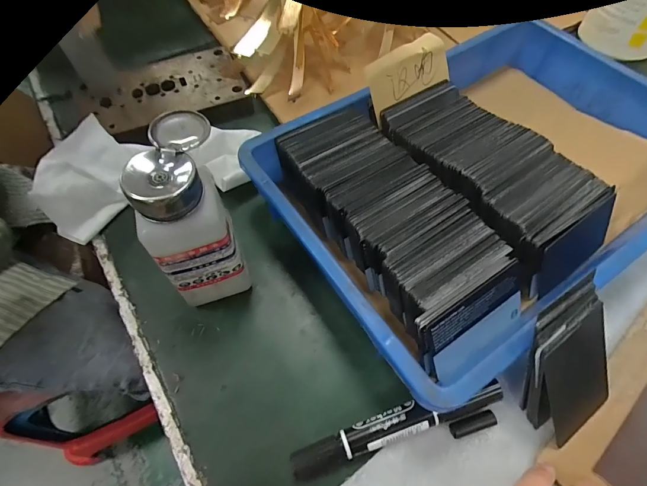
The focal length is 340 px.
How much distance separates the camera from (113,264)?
0.296m

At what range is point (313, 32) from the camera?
1.251 ft

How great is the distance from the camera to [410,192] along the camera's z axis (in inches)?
10.63

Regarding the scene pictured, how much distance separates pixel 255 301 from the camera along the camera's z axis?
28.3 centimetres

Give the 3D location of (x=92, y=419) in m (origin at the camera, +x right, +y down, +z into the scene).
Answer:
(-0.613, 0.467, 0.910)

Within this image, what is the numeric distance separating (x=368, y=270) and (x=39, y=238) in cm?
56.7

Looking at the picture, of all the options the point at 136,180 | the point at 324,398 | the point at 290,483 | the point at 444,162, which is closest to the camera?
the point at 136,180

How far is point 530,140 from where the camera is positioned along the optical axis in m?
0.292

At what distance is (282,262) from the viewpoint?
11.76 inches

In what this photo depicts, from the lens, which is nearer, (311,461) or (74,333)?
(311,461)

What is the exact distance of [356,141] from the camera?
0.297 metres

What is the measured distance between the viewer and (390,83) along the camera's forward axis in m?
0.306

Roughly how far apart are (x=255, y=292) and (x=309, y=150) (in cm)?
12.7

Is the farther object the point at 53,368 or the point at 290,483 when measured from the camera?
the point at 53,368

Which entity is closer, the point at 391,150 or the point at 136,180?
the point at 136,180

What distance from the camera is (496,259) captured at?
23.8 cm

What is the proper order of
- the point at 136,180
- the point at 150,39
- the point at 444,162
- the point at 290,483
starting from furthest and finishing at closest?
1. the point at 150,39
2. the point at 444,162
3. the point at 290,483
4. the point at 136,180

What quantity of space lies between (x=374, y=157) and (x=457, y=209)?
0.262 feet

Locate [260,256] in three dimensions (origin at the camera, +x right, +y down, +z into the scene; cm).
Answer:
(-5.5, 1.2, 29.9)

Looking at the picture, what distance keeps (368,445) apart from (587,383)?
0.148 meters

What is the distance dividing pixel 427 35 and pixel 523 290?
0.242m

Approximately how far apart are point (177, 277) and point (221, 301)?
5.8 cm

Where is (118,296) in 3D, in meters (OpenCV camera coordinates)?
(-0.168, 0.044, 0.281)
